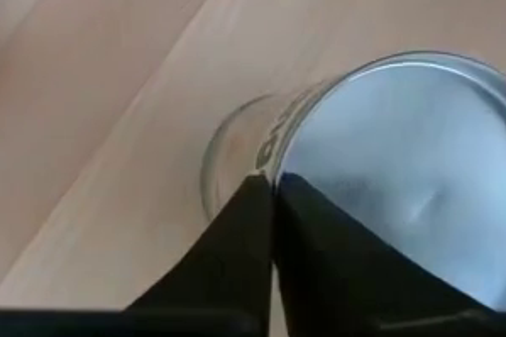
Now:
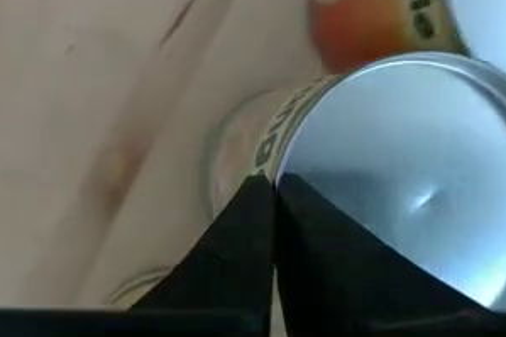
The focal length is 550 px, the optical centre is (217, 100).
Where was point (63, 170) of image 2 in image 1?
out of view
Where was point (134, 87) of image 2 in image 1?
out of view
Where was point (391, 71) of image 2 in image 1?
moved
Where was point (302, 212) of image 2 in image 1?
on the gripper
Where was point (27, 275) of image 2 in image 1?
out of view
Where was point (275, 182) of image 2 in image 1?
on the gripper
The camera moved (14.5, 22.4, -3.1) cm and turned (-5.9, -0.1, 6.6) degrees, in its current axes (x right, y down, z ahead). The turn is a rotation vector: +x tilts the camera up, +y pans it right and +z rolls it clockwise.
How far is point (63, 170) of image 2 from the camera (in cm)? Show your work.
Match in image 1: out of view, so can't triangulate
Estimated depth ≈ 25.1 cm
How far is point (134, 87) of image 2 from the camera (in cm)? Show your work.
Match in image 1: out of view, so can't triangulate
Estimated depth ≈ 25.3 cm
